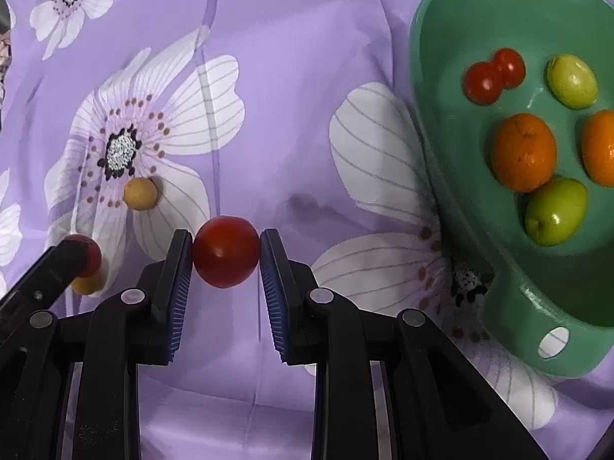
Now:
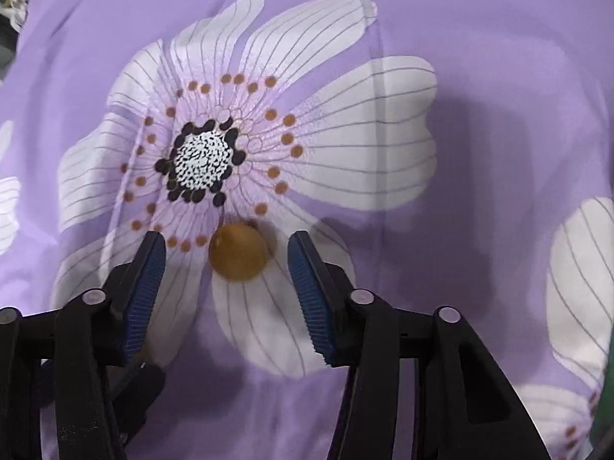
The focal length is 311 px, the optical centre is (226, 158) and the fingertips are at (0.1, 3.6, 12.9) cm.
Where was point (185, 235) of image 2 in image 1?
[116, 197]
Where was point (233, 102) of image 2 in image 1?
[132, 115]
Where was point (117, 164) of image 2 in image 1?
[75, 166]
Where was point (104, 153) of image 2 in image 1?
[68, 162]
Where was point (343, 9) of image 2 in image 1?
[187, 42]
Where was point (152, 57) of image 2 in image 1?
[89, 102]
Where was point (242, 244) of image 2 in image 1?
[144, 190]
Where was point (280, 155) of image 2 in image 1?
[158, 136]
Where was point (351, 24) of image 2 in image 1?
[188, 50]
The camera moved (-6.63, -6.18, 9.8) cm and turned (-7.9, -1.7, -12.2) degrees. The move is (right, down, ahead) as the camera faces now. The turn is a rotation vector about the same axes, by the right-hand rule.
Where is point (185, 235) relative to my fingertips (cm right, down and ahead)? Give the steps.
Same point in image 1: (116, 197)
Lens distortion: small
With the camera's turn undone = (116, 197) rotated by (7.9, 1.7, 12.2) degrees = (125, 131)
Disparity in y = 131 - 235 = -104 px
Pixels from centre = 131 - 158 = -27 px
Depth = (focal length * move down - pixels from centre * move ahead) / disparity = (311 * (-6.18) - (-27) * 9.8) / (-104) = (-1921.98 - (-264.6)) / (-104) = -1657.38 / (-104) = 15.9 cm
Right of the camera = (x - centre x) * depth / focal length = (185 - 226) * 15.9 / 311 = -2.1 cm
Down from the camera = (y - centre y) * depth / focal length = (235 - 158) * 15.9 / 311 = 3.9 cm
Offset = (right, down, depth) - fingertips = (-2.1, 3.9, 15.9) - (0.1, 3.6, 12.9) = (-2.2, 0.3, 3.0) cm
Between the fingers? no
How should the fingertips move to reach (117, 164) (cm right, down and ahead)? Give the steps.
Same point in image 1: (75, 166)
Lens distortion: large, but it mostly cancels out here
With the camera's turn undone = (75, 166) rotated by (7.9, 1.7, 12.2) degrees = (91, 92)
Disparity in y = 92 - 164 = -72 px
Pixels from centre = 92 - 158 = -66 px
Depth = (focal length * move down - pixels from centre * move ahead) / disparity = (311 * (-6.18) - (-66) * 9.8) / (-72) = (-1921.98 - (-646.8)) / (-72) = -1275.18 / (-72) = 17.7 cm
Right of the camera ≈ -6.5 cm
Down from the camera ≈ 0.3 cm
Offset = (right, down, depth) - fingertips = (-6.5, 0.3, 17.7) - (0.1, 3.6, 12.9) = (-6.6, -3.3, 4.8) cm
Between the fingers? no
